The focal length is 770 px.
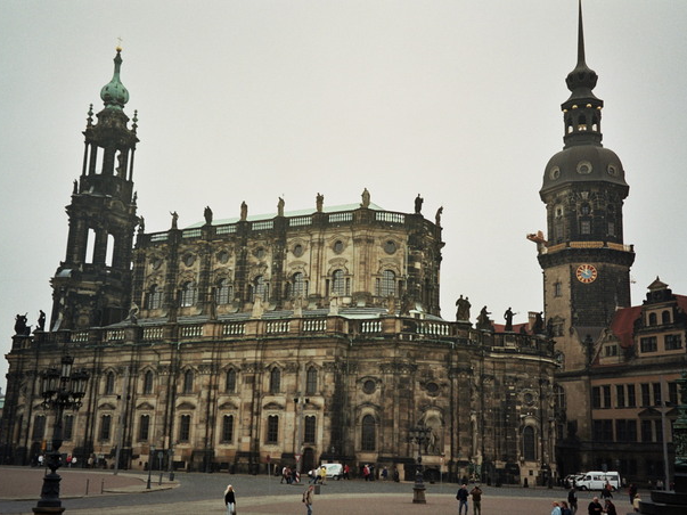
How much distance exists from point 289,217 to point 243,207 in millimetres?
5040

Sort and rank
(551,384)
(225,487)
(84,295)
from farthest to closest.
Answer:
(84,295), (551,384), (225,487)

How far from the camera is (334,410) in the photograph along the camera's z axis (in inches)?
2245

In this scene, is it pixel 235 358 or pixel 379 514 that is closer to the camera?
pixel 379 514

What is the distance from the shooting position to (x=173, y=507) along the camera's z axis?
30.5 meters

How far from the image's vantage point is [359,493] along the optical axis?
41.4 metres

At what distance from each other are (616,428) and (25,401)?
5632 cm

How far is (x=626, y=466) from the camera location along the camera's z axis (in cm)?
7228

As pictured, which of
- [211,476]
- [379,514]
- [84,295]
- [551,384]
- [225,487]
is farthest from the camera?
[84,295]

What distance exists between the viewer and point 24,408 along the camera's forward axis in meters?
71.9

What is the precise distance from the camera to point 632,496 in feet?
121

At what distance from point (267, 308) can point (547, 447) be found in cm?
2633

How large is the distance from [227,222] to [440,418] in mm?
31701

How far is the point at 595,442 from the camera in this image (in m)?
75.4

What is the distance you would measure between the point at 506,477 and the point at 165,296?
115 ft

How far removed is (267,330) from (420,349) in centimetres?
1255

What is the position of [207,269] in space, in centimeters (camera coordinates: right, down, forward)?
(-1266, 112, 7153)

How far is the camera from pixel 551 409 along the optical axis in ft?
210

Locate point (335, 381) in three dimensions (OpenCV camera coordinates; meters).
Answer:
(-0.60, 9.29, 57.68)

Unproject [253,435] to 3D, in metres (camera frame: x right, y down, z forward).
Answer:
(-6.95, 13.76, 59.17)

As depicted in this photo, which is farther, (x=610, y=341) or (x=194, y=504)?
(x=610, y=341)

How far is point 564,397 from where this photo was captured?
79733 mm

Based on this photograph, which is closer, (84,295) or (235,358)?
(235,358)
